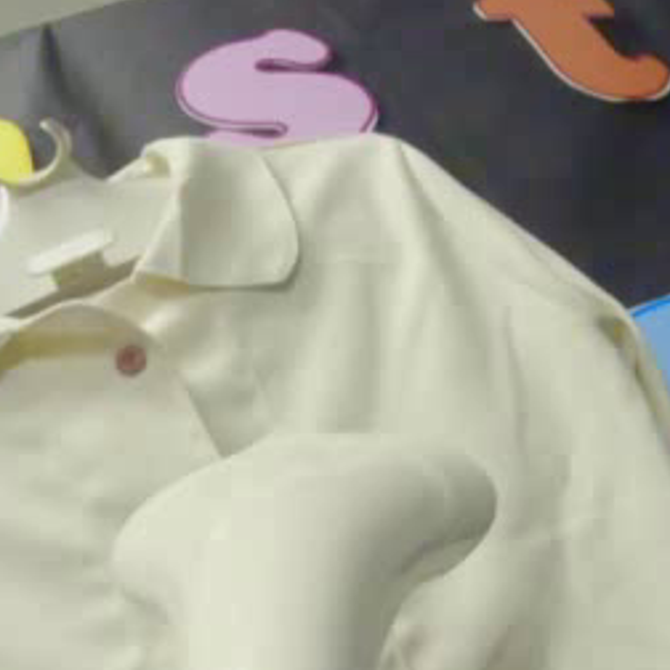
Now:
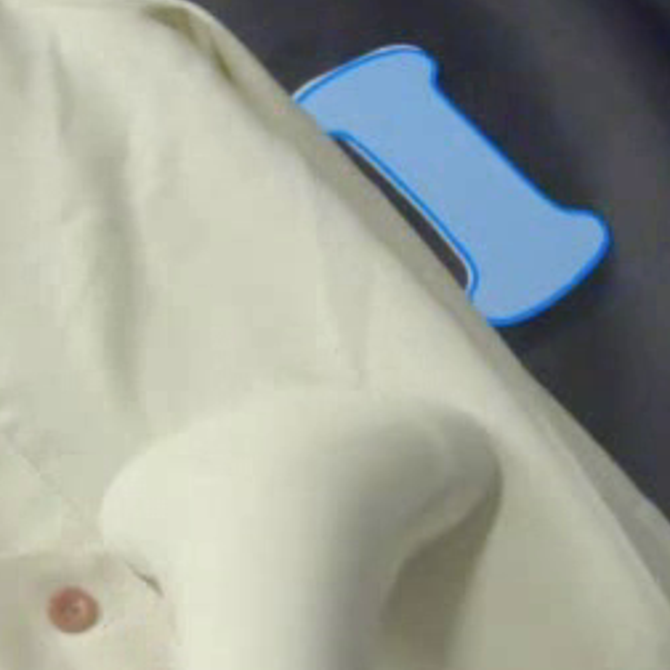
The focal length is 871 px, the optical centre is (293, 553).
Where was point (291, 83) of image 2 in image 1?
[603, 302]
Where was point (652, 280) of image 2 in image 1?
out of view
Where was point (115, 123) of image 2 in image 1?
[558, 429]
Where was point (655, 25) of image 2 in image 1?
out of view
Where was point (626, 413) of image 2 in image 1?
out of view
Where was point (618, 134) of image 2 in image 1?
out of view
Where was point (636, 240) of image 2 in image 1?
out of view
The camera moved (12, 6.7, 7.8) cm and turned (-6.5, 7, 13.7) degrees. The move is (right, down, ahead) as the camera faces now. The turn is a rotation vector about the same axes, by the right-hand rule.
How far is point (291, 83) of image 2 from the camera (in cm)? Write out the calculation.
In image 1: (603, 302)
Lens distortion: too large to triangulate
Depth by eye ≈ 65.9 cm
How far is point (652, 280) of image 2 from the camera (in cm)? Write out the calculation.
In image 1: out of view, so can't triangulate
Depth by eye ≈ 64.0 cm
